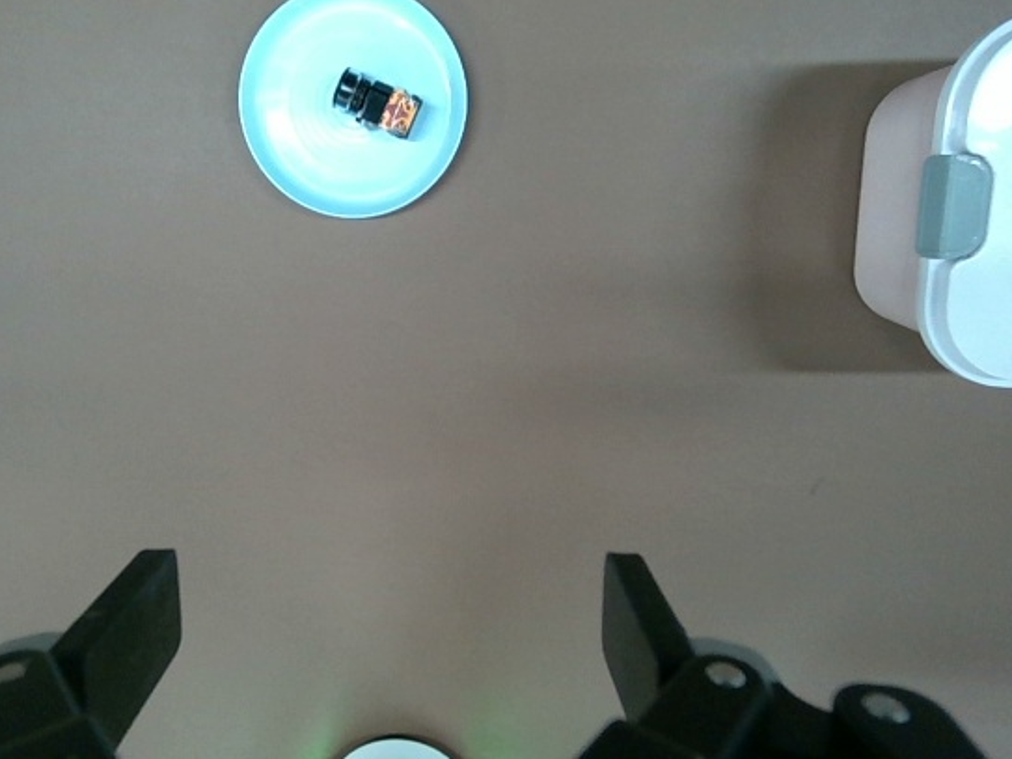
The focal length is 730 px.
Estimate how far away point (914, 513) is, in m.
0.65
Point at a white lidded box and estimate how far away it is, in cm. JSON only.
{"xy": [953, 220], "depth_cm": 44.9}
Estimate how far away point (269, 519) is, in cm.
67.0
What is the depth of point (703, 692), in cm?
10.1
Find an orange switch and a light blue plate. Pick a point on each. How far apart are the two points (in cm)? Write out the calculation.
Orange switch: pixel (379, 99), depth ≈ 57.0 cm
Light blue plate: pixel (300, 144), depth ≈ 60.1 cm
Gap in the image plane ≈ 7.3 cm
Depth gap = 60.1 - 57.0 = 3.1 cm
Total distance = sqrt(gap in the image plane^2 + depth gap^2) = sqrt(7.3^2 + 3.1^2) = 7.9 cm
